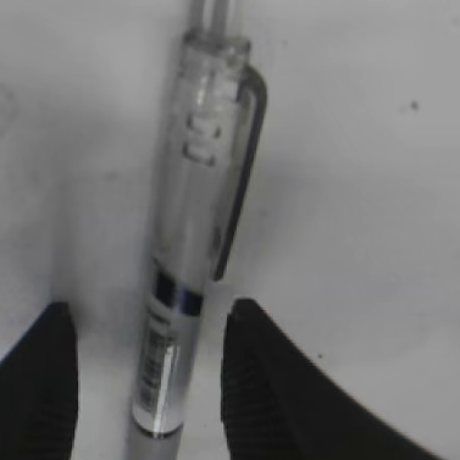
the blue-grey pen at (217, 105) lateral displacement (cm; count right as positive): +1.1
